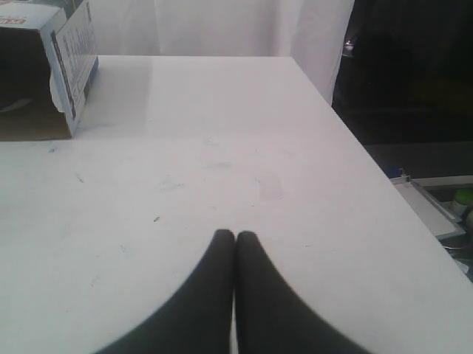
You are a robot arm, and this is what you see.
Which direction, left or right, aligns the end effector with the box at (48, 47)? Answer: Left.
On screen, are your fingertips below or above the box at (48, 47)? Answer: Below.
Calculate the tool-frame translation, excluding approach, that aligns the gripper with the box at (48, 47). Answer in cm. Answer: 19.2 centimeters left, then 4.9 centimeters up.
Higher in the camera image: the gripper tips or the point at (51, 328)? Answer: The gripper tips.
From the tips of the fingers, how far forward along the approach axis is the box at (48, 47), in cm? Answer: 30.4 centimeters.
